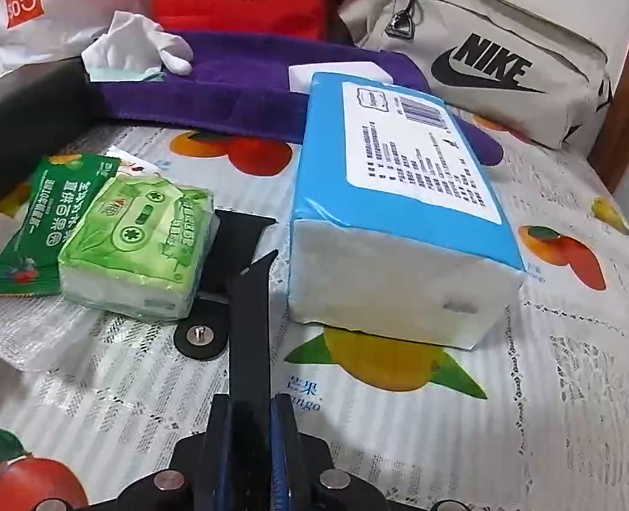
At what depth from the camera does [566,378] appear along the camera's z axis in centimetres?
15.8

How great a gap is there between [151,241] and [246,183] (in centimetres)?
9.6

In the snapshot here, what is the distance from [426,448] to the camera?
124 millimetres

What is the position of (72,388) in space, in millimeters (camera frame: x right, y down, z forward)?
(-89, 48, 115)

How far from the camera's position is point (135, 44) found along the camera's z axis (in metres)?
0.326

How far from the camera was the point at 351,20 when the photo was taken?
412mm

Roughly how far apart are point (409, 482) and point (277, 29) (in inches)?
18.63

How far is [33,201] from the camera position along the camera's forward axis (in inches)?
6.50

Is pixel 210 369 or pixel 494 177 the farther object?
pixel 494 177

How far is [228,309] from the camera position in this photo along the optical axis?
15.4 centimetres

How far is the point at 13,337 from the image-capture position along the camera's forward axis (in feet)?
0.361

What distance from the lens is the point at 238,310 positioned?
0.135 meters

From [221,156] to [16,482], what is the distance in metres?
0.218

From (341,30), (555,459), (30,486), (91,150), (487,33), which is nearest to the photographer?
(30,486)

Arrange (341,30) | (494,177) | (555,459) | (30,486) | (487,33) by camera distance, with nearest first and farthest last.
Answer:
(30,486) → (555,459) → (494,177) → (487,33) → (341,30)

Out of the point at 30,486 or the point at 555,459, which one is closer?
the point at 30,486

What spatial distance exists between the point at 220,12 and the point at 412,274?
0.446 metres

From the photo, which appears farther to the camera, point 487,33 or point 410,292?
point 487,33

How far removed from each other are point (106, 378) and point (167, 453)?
39mm

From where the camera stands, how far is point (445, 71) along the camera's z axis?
1.282ft

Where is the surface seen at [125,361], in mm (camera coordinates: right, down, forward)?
(-71, 39, 128)

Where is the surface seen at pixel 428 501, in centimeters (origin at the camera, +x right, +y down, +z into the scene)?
(4.4, 8.3, 10.9)

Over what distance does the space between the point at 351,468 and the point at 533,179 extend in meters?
0.323
